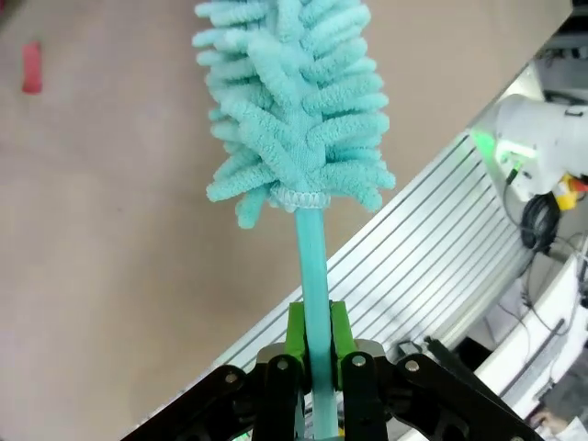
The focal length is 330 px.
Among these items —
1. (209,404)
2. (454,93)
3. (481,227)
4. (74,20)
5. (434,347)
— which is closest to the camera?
(209,404)

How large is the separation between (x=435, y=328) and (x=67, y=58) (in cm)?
75.3

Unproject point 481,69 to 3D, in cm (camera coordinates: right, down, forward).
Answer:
(22.6, -19.1, 33.2)

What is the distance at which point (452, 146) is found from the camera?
0.52 m

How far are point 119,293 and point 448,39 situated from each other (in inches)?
17.51

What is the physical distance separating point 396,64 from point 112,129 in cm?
27.7

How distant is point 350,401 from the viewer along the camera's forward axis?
8.2cm

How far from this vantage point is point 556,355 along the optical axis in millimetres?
687

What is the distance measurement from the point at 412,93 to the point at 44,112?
0.36 metres

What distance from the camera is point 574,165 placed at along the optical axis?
0.40m

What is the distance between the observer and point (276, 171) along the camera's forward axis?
99mm

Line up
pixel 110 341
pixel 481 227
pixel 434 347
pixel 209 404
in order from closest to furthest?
pixel 209 404, pixel 110 341, pixel 434 347, pixel 481 227

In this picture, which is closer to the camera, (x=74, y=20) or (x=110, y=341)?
(x=74, y=20)

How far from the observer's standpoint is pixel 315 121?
0.10m

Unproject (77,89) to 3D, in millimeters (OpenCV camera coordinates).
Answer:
(-189, -118, 227)

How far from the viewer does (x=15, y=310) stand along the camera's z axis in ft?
0.86

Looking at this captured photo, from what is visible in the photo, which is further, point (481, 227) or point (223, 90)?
point (481, 227)

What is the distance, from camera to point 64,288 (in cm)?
27.5

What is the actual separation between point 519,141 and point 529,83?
6.64 inches

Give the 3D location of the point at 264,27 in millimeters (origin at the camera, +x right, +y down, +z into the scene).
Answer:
(-11, -66, 96)

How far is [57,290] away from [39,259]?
37 mm

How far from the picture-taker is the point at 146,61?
23.9cm

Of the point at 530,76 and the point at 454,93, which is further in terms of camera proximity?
the point at 530,76
